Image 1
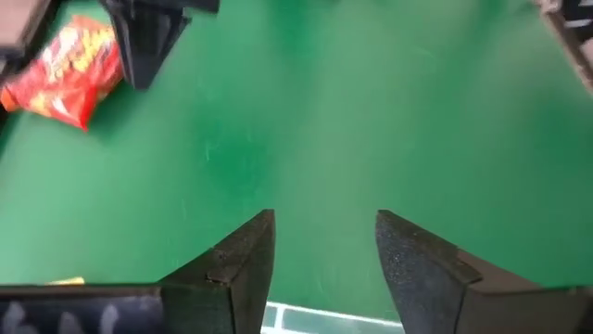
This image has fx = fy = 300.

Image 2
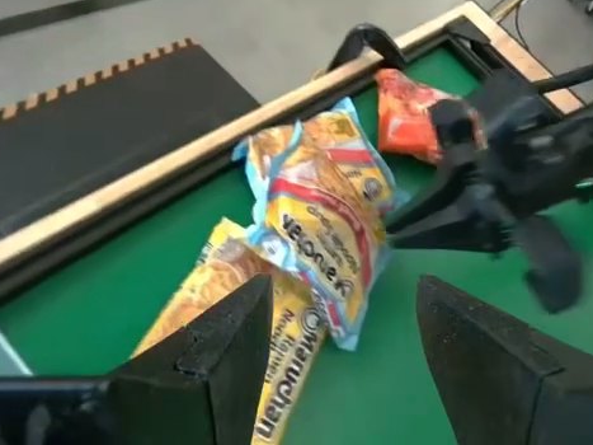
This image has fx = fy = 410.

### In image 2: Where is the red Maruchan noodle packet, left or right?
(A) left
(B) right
(B) right

